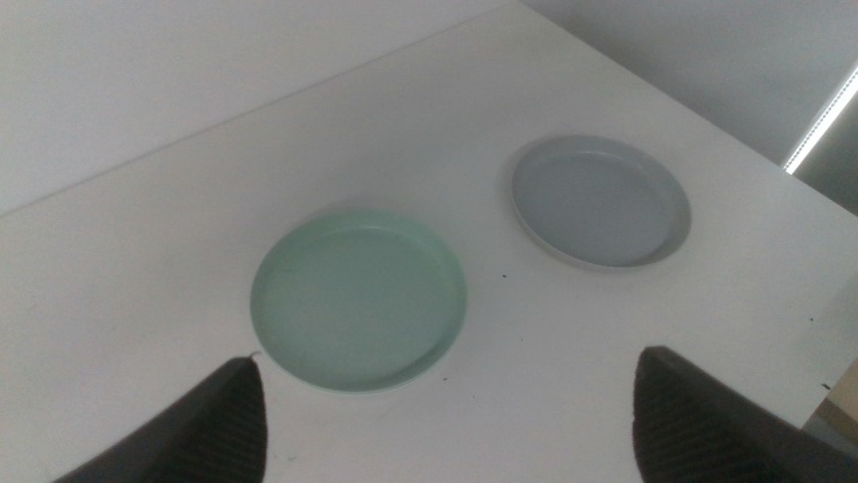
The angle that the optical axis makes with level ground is 50 degrees.
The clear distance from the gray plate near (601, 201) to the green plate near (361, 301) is 9.1 centimetres.
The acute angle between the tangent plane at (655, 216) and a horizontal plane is 3 degrees.
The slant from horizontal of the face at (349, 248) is 1 degree.
